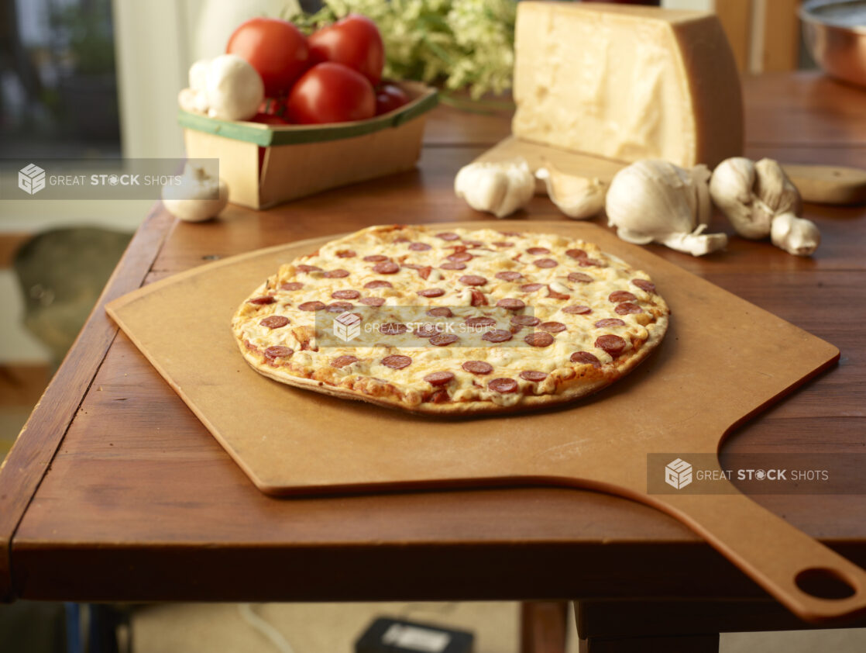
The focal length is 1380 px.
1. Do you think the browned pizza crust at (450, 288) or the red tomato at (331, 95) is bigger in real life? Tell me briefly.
The browned pizza crust is the bigger object.
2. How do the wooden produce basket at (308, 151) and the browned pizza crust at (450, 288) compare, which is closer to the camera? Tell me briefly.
That's the browned pizza crust.
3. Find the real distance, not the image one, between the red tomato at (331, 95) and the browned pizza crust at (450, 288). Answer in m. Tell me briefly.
Somewhere around 0.29 metres.
